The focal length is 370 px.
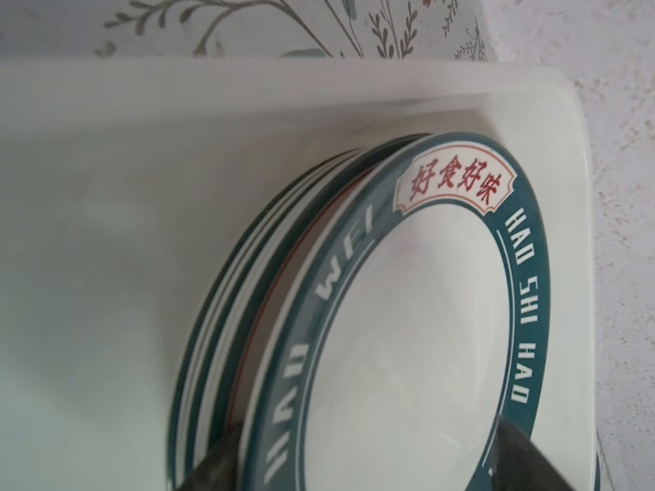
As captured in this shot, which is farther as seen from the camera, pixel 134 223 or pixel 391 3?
pixel 391 3

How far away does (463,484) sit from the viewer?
0.175 m

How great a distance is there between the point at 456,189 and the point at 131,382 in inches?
4.65

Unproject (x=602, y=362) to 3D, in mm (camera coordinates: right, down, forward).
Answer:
(347, 139, 433)

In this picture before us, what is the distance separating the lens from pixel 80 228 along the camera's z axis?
4.15 inches

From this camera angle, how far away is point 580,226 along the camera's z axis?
16.8 cm

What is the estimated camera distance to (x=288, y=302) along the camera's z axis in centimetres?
8.5

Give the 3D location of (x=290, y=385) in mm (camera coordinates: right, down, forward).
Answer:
(-8, 29, 84)

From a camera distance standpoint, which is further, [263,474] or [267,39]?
[267,39]

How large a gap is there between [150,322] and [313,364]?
0.057 metres

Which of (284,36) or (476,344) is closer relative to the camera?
(284,36)

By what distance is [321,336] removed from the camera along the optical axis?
0.091 metres

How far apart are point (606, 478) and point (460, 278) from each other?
0.590 metres

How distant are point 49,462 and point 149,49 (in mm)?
109

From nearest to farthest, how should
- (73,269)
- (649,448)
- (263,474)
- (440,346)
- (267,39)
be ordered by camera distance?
(263,474) < (73,269) < (267,39) < (440,346) < (649,448)

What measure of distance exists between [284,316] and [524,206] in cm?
12.1

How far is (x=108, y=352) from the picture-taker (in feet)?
0.372

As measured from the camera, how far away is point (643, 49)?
0.205m

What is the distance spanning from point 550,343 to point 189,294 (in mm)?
184

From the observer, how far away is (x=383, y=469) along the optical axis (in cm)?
15.0

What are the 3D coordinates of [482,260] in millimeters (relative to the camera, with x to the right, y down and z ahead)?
(70, 6, 160)

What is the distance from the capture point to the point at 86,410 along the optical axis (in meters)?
0.112

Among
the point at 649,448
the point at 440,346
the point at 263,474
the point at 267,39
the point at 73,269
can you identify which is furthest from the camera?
the point at 649,448
